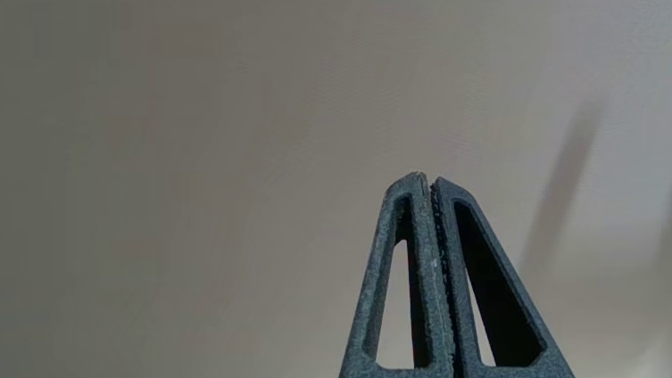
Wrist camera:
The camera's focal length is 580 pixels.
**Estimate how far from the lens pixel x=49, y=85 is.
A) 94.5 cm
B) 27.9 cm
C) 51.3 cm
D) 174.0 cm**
C

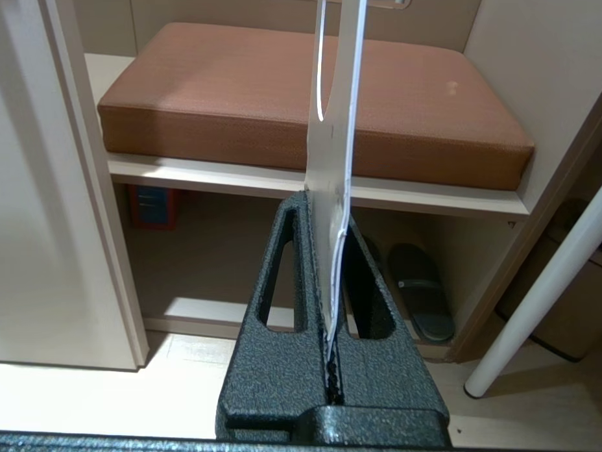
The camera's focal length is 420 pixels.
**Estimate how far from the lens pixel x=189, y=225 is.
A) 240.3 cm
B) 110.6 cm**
B

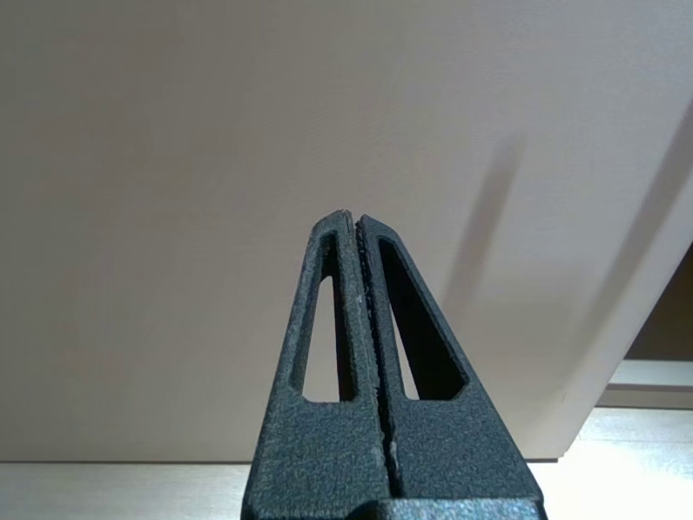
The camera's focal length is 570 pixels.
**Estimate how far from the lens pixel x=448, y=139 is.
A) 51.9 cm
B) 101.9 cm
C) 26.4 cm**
A

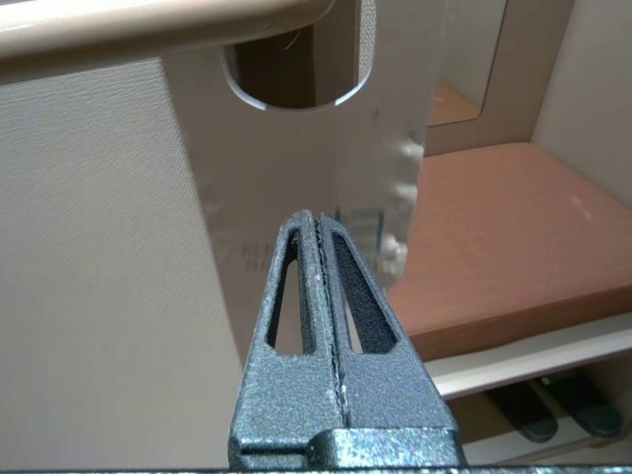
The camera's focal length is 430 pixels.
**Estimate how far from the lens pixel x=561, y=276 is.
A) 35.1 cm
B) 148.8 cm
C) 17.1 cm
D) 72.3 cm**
D

